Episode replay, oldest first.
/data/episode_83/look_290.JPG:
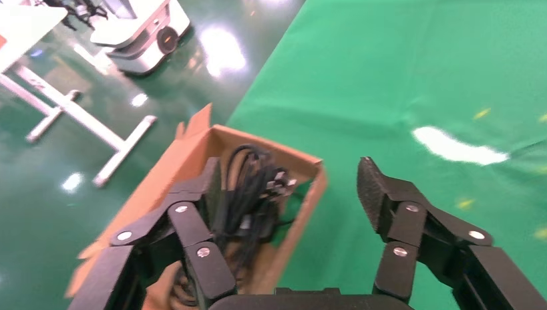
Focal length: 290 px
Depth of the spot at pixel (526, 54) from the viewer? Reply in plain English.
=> Maybe 15.0 in.
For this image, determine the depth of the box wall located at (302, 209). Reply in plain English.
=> 13.5 in, roughly.
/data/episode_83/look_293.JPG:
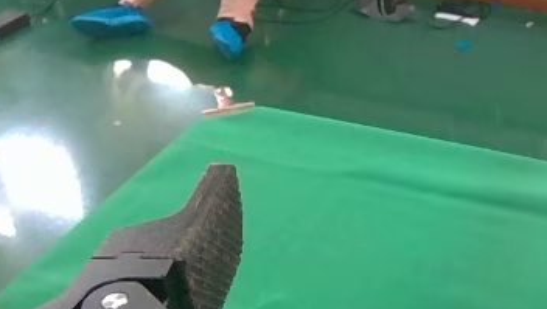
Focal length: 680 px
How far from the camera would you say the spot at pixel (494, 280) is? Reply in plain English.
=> I'd say 26.7 in.
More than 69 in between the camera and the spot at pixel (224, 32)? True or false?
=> True
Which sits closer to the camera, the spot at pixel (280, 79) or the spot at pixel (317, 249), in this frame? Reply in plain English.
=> Looks like the spot at pixel (317, 249).
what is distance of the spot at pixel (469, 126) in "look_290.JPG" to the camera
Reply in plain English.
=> Around 13.9 in.
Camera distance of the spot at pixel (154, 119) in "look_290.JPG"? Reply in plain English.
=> Somewhere near 69.8 in.
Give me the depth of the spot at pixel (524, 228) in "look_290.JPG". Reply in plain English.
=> Somewhere near 11.2 in.
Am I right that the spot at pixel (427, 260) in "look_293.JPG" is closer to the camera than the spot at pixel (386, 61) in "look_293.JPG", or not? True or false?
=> True
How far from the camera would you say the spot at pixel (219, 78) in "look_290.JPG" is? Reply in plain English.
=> Depth: 70.7 in.
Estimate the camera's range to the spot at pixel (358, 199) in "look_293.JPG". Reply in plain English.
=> 32.0 in or so.
